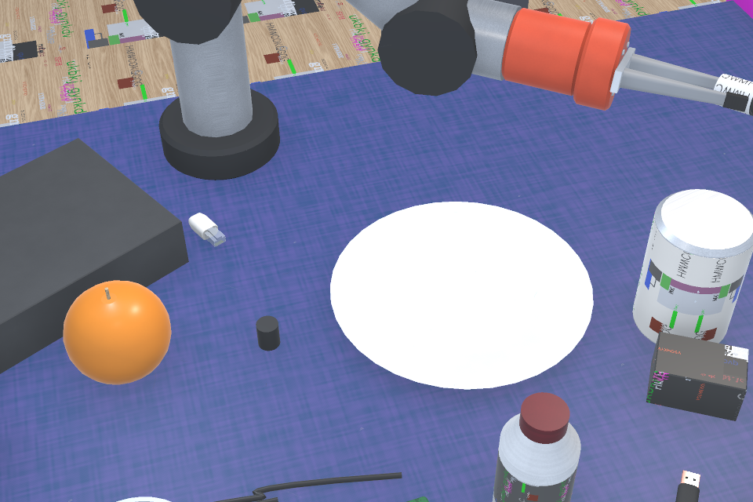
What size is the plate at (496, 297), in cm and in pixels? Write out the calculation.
True size ≈ 21.0 cm
Edge pixels: (330, 285), (592, 305)
Apparent size = √((592 − 330)² + (305 − 285)²) = 263 px
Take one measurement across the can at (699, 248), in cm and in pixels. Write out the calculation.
True size ≈ 11.2 cm
Edge pixels: (679, 335), (713, 190)
Apparent size = √((713 − 679)² + (335 − 190)²) = 149 px
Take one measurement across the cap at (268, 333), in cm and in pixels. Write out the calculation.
True size ≈ 2.7 cm
Edge pixels: (266, 316), (270, 350)
Apparent size = √((270 − 266)² + (350 − 316)²) = 34 px
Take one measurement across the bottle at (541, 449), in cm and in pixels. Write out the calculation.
True size ≈ 5.0 cm
Edge pixels: (498, 444), (579, 454)
Apparent size = √((579 − 498)² + (454 − 444)²) = 82 px
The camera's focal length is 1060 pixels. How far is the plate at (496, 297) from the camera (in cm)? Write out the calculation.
Distance from the camera = focal length × true size / apparent size = 1060 × 21.0 / 263 = 84.6 cm
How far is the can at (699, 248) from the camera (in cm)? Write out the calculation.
Distance from the camera = focal length × true size / apparent size = 1060 × 11.2 / 149 = 79.7 cm
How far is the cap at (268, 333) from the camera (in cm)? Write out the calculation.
Distance from the camera = focal length × true size / apparent size = 1060 × 2.7 / 34 = 84.2 cm
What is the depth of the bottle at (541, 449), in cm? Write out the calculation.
Distance from the camera = focal length × true size / apparent size = 1060 × 5.0 / 82 = 64.6 cm
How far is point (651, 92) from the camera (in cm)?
86.1
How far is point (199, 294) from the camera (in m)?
0.873
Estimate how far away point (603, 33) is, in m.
0.869
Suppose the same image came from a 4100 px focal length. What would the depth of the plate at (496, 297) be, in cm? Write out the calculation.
Distance from the camera = focal length × true size / apparent size = 4100 × 21.0 / 263 = 327.4 cm
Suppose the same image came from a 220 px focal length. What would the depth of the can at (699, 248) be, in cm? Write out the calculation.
Distance from the camera = focal length × true size / apparent size = 220 × 11.2 / 149 = 16.5 cm
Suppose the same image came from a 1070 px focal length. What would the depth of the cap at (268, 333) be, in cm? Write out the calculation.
Distance from the camera = focal length × true size / apparent size = 1070 × 2.7 / 34 = 85.0 cm
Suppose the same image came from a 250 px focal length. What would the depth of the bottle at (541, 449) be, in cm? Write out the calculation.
Distance from the camera = focal length × true size / apparent size = 250 × 5.0 / 82 = 15.2 cm
